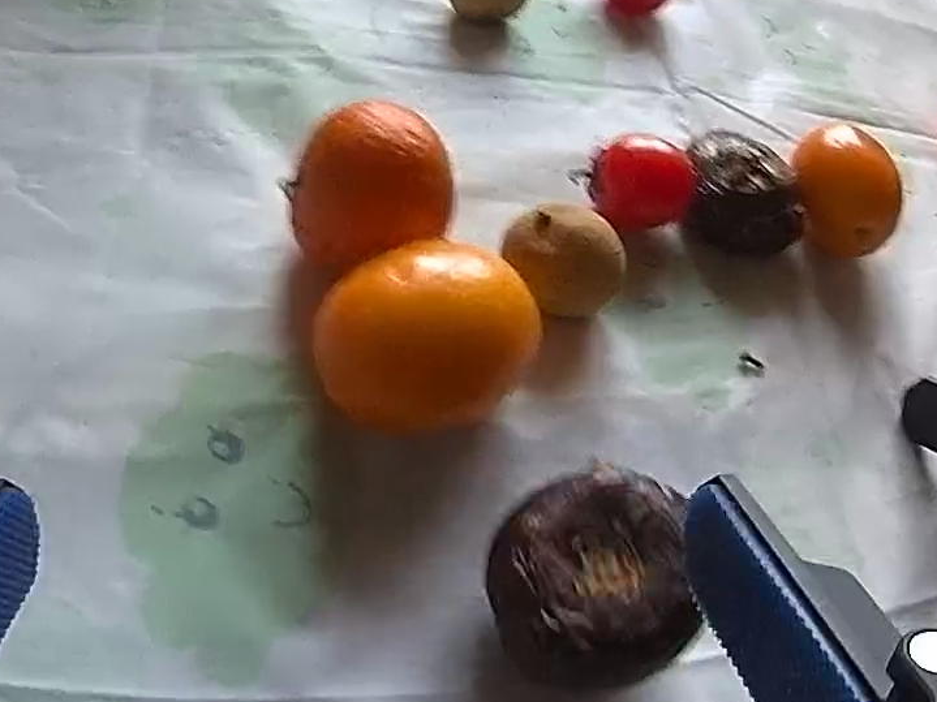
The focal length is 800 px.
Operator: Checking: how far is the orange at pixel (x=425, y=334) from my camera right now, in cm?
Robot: Roughly 13.8 cm.
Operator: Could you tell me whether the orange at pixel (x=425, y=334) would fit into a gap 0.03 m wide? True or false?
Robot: False.
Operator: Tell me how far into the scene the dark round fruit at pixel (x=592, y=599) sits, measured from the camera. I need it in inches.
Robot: Roughly 4.6 in.
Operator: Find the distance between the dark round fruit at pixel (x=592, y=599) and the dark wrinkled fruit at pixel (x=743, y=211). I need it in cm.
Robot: Roughly 12.4 cm.
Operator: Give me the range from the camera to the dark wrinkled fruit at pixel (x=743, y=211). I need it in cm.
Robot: Roughly 19.7 cm.
